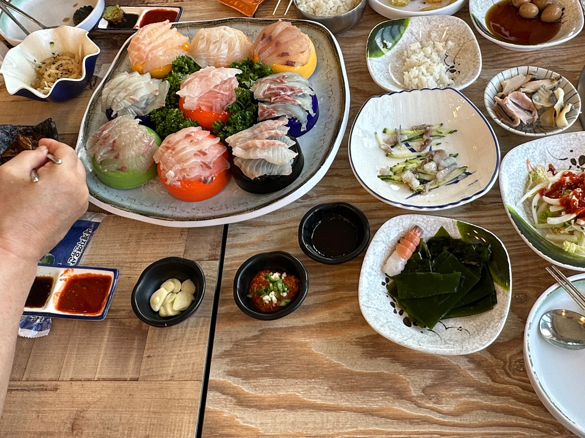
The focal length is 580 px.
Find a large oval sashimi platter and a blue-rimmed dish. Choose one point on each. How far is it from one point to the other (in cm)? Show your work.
Large oval sashimi platter: at (232, 194), depth: about 65.1 cm
Blue-rimmed dish: at (458, 143), depth: about 66.5 cm
Difference in the image plane: about 26.5 cm
Depth difference = 66.5 - 65.1 = 1.4 cm
Total distance = sqrt(difference in the image plane^2 + depth difference^2) = sqrt(26.5^2 + 1.4^2) = 26.5 cm
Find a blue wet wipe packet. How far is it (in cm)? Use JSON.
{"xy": [66, 259], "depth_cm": 62.2}
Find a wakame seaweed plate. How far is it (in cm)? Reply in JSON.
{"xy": [446, 326], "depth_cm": 54.3}
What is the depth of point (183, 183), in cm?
61.7
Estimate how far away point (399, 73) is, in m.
0.737
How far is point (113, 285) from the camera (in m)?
0.583
